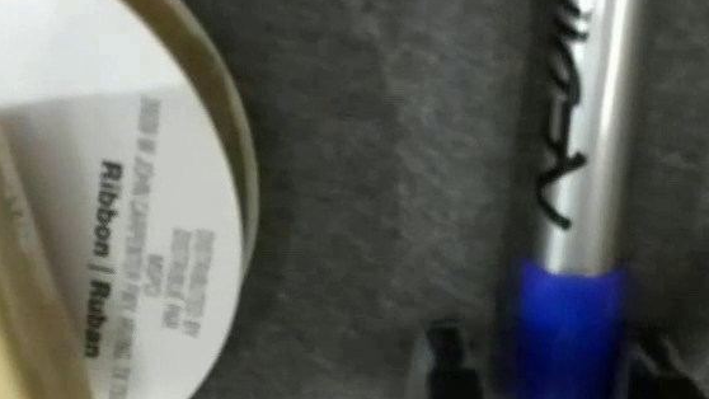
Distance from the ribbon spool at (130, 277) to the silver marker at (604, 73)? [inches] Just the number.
3.1
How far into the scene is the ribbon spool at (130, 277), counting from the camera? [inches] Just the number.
5.8
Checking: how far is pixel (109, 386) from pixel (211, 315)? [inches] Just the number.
0.9
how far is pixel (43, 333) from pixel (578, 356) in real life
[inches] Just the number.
3.4
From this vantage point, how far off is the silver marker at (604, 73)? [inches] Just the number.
5.6
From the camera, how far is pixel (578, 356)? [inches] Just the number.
6.2
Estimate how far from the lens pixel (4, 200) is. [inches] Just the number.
5.1
